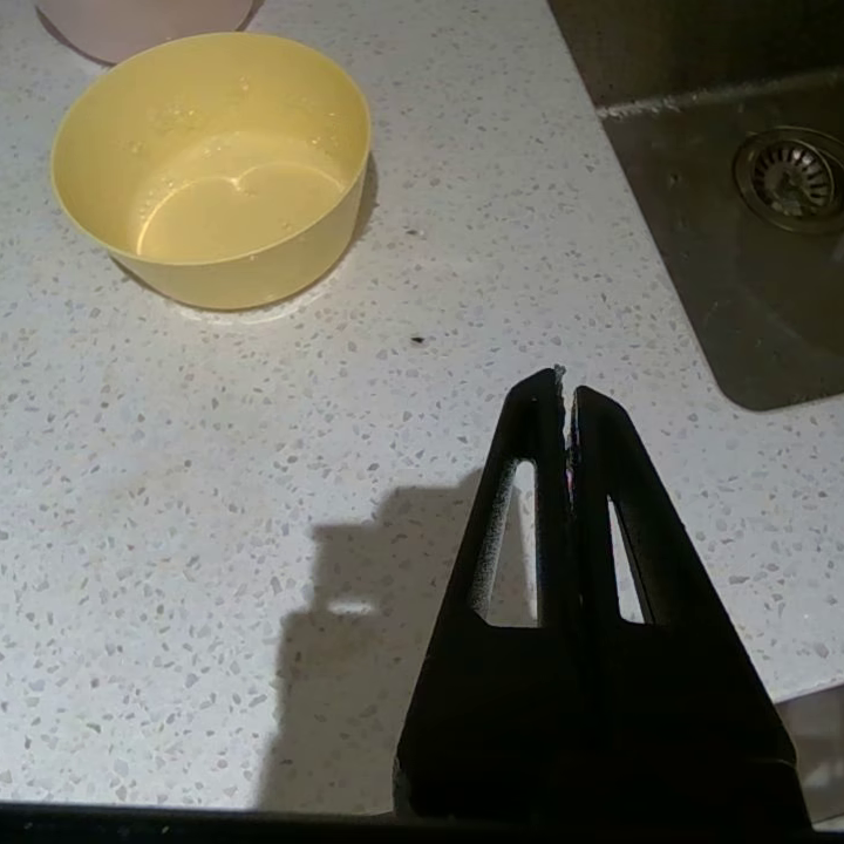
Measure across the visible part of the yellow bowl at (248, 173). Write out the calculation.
Physical size ~ 12.7 cm
Edges: (54, 140), (364, 194)
Size in the image = sqrt((364 - 54)**2 + (194 - 140)**2) = 315 px
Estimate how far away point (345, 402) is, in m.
0.30
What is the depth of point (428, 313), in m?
0.32
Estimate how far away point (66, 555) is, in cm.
26.7
